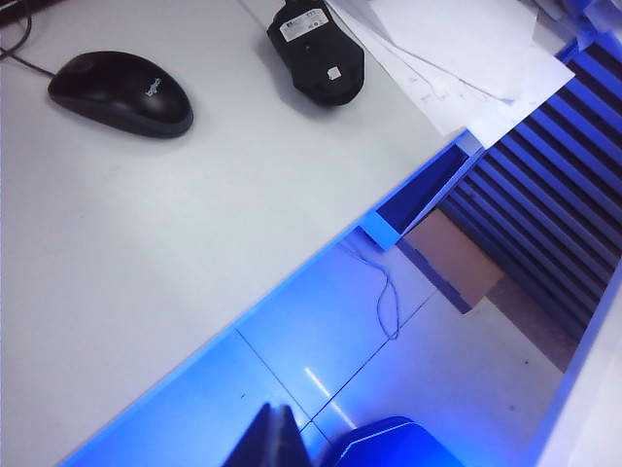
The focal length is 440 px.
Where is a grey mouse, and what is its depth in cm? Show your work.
Pixel: (121, 89)
Endpoints: (112, 126), (137, 57)
Size in pixels = sqrt((137 - 112)^2 + (126 - 57)^2) = 73 px
Physical size: about 5.9 cm
Distance from the camera = focal length * physical size / size in pixels = 440 * 5.9 / 73 = 35.6 cm
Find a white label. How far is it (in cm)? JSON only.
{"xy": [306, 17], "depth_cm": 40.8}
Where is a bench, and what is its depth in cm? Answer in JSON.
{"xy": [176, 282], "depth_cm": 31.4}
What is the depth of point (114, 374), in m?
0.278
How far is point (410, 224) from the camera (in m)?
1.136
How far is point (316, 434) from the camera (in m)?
0.997
